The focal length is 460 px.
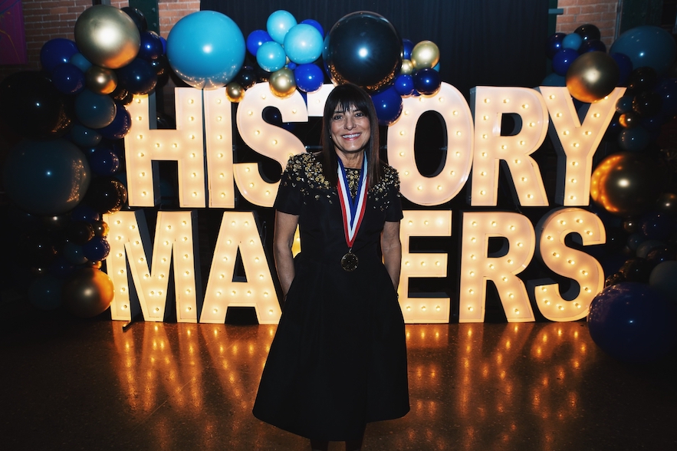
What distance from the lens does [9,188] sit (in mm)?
3379

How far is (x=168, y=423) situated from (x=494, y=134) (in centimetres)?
304

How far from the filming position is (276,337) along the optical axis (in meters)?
1.78

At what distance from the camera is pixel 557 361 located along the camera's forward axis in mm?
3133

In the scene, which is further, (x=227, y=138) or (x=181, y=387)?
(x=227, y=138)

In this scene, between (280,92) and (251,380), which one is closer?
(251,380)

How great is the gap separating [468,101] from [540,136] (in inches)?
52.4

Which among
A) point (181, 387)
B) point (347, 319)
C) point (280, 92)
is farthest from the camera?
point (280, 92)

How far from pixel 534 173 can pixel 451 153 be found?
691 mm

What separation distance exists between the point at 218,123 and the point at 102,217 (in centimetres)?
120

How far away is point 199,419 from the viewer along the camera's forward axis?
2445mm

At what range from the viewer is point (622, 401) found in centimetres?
263

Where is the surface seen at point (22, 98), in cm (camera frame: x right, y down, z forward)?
(-213, -86, 312)

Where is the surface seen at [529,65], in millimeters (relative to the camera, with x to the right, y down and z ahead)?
(1810, -1516, 4372)

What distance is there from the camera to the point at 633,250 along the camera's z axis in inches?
148

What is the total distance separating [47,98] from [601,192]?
416cm

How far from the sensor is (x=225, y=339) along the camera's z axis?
3.49 meters

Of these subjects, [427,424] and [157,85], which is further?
[157,85]

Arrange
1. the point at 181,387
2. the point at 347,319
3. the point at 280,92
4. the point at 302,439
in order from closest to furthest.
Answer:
the point at 347,319 < the point at 302,439 < the point at 181,387 < the point at 280,92

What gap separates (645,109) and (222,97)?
128 inches

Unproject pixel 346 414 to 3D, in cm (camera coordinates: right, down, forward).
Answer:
(3, 70, 171)

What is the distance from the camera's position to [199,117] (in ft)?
12.1

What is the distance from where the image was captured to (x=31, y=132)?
10.7ft
